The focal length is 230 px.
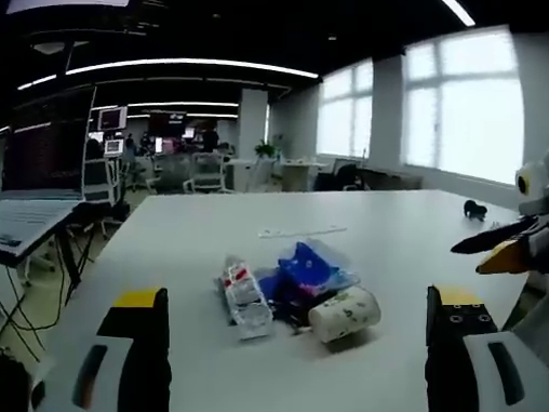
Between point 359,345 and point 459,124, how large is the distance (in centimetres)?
276.0

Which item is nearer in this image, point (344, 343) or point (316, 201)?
point (344, 343)

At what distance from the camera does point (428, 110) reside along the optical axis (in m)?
2.234

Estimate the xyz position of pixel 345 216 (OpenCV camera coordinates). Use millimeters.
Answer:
(277, 44, 868)

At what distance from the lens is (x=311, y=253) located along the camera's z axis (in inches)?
16.66

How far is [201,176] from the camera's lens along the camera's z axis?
3063mm

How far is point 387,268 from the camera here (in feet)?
1.550

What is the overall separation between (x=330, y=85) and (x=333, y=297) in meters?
4.844

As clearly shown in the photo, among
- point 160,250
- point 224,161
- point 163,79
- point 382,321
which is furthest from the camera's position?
point 163,79

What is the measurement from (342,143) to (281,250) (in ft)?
12.725

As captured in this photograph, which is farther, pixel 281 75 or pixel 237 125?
pixel 237 125

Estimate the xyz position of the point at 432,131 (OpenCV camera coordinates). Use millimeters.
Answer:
(1946, -909, 2225)

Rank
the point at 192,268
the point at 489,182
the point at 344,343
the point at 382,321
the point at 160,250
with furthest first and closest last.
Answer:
the point at 489,182, the point at 160,250, the point at 192,268, the point at 382,321, the point at 344,343

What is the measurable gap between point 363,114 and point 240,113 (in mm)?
3075

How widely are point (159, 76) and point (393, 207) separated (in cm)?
564.9

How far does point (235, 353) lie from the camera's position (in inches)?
9.94

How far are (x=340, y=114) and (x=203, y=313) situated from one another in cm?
434.3

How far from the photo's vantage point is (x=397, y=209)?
1021mm

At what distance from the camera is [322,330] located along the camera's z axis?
0.852 ft

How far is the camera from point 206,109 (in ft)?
18.167

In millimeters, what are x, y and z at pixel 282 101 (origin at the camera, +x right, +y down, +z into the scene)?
(195, -2923, 5931)

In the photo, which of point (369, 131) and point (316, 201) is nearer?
point (316, 201)

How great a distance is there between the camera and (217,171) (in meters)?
3.173
